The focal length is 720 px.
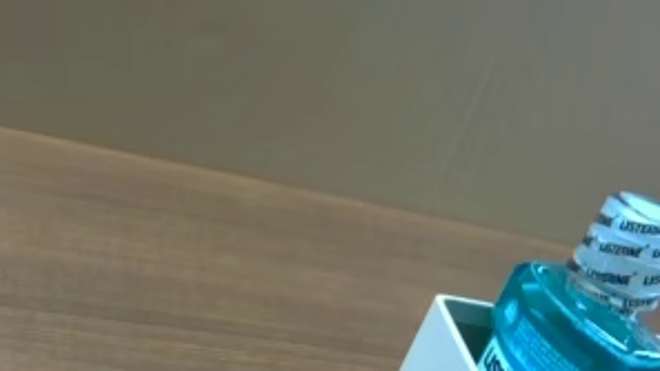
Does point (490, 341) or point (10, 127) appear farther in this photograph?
point (10, 127)

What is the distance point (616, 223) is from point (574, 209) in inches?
17.59

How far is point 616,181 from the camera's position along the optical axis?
0.687m

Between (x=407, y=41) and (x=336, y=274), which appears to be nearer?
(x=336, y=274)

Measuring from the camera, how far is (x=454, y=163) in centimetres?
65.2

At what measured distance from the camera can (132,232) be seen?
48.5cm

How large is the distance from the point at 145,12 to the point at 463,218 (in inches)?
13.12

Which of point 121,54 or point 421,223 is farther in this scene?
point 421,223

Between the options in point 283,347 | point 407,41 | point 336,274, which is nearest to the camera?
point 283,347

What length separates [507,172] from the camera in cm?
66.5

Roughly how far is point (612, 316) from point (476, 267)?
0.338 meters

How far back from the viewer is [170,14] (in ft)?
1.815

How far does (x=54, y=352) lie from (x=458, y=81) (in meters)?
0.398

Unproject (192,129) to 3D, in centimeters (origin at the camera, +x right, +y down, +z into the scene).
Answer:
(-11.6, -4.6, 59.8)

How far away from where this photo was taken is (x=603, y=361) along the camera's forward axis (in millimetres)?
260

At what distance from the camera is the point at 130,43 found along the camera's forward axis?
1.828ft

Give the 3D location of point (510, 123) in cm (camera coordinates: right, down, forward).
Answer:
(14.8, -5.1, 64.4)

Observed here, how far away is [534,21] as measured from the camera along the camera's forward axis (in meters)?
0.606

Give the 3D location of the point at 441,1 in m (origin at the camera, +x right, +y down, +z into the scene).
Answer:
(0.082, -0.140, 0.585)

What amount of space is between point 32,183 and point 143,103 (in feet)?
0.394

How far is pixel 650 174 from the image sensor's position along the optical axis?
69.0cm

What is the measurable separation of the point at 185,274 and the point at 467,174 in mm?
300

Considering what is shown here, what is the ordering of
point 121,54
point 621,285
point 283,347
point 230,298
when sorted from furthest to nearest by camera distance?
point 121,54 → point 230,298 → point 283,347 → point 621,285
